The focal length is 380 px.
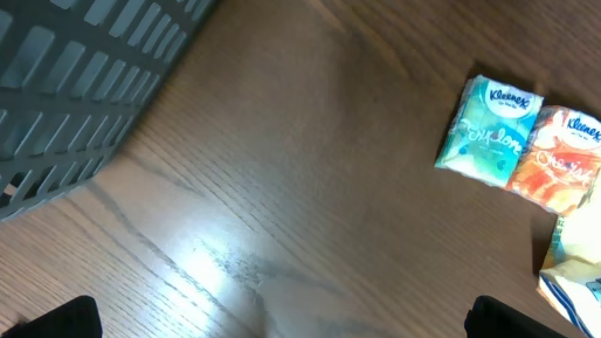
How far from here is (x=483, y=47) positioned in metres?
0.319

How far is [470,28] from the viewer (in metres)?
0.318

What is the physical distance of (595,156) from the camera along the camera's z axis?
295mm

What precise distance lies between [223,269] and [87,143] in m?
0.154

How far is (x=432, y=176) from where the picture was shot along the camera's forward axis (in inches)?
12.83

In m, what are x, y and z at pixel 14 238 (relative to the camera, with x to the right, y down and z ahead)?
(-0.258, 0.062, 0.323)

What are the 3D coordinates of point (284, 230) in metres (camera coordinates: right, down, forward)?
(-0.014, 0.054, 0.327)

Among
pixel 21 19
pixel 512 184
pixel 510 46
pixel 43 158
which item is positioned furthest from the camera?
pixel 510 46

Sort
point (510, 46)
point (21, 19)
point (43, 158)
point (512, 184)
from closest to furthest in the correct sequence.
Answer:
point (21, 19), point (43, 158), point (512, 184), point (510, 46)

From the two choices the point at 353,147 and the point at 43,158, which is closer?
the point at 43,158

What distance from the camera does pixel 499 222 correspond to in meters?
0.330

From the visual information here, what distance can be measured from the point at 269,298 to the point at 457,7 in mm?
290

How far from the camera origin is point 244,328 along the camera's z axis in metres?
0.334

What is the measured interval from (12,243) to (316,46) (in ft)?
1.052

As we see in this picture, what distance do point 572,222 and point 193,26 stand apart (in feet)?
1.096

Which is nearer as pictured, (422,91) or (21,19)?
(21,19)

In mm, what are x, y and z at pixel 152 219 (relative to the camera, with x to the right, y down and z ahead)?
(-130, 44, 324)

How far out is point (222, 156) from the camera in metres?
0.322

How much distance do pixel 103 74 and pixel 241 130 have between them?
0.129 meters

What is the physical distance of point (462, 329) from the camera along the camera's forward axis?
0.336m

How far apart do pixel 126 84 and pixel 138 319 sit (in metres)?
0.212

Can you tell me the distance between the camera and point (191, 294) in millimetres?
330
